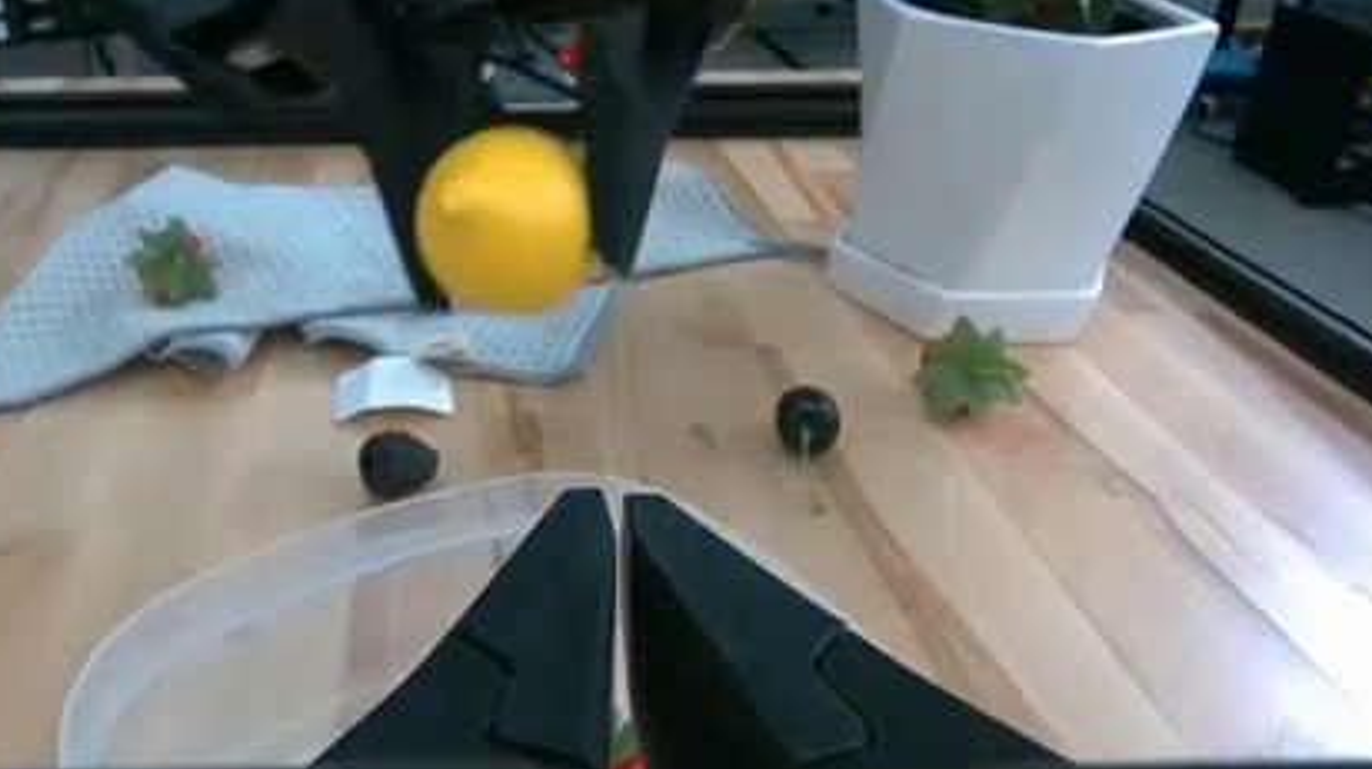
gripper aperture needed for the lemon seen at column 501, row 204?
I'd estimate 3.6cm.
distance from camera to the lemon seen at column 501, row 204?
Close to 22.5cm.
